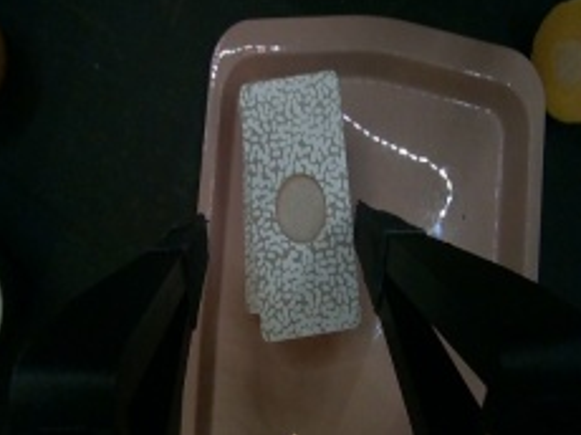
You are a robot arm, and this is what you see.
Was the camera aimed too far left to have the pink tray at (478,188) centred?
[A] yes
[B] no
A

If the pink tray at (478,188) were slid straight up to the top edge of the photo, would it still be in the left half?
[A] yes
[B] no
B

